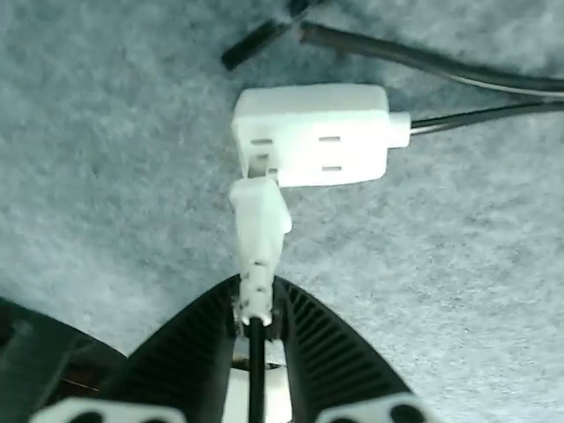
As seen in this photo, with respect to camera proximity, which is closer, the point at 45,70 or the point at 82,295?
the point at 45,70

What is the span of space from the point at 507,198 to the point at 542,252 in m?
0.037

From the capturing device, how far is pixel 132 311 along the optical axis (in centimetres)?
23.2

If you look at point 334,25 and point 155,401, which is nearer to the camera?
point 155,401

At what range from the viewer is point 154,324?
23.9 cm

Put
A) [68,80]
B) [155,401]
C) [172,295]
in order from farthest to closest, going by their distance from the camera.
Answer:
[172,295]
[68,80]
[155,401]

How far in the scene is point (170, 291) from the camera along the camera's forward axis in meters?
0.216

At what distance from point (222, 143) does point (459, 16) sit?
8.8 cm

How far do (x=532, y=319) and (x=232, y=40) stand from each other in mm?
195

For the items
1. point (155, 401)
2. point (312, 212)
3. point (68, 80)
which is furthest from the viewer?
point (312, 212)

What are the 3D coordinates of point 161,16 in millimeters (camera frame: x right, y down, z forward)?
(-39, -60, 121)

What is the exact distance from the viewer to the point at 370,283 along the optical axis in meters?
0.197

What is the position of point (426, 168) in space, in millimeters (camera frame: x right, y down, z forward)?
(51, -16, 149)

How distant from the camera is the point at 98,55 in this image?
0.131 m

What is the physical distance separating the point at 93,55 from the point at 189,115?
0.115 ft

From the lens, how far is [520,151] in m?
0.140

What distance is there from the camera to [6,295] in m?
0.232

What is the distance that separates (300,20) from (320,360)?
0.095 m

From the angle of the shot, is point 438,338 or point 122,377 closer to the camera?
point 122,377

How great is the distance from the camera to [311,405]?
0.081 m

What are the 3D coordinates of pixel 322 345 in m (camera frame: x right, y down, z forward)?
(0.008, 0.033, 0.097)

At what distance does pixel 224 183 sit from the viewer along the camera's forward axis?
6.42 inches

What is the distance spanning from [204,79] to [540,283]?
17.1 cm
